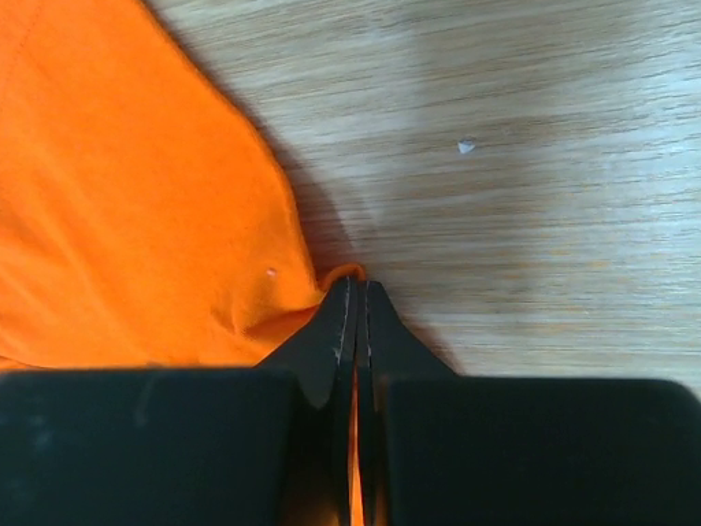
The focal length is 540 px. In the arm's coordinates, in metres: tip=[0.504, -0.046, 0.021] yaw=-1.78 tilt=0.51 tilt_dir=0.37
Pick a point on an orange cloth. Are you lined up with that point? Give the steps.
Orange cloth: pixel (106, 199)
Where the gripper would land: (357, 290)
Gap right in the image ≈ -0.078 m
Gap up in the image ≈ 0.019 m
Image right, in the arm's axes = (cos(yaw), sin(yaw)) = (cos(-1.78), sin(-1.78)) = (-0.208, -0.978)
Image up, in the arm's axes = (-sin(yaw), cos(yaw)) = (0.978, -0.208)
Move = gap right * image right + gap up * image up = -0.078 * (-0.208, -0.978) + 0.019 * (0.978, -0.208) = (0.035, 0.072) m
Goal = tip + move = (0.504, -0.046) + (0.035, 0.072) = (0.539, 0.026) m
Length of the move = sqrt(0.035^2 + 0.072^2) = 0.080 m
Lined up (within 0.02 m)? 0.080 >= 0.02, so no
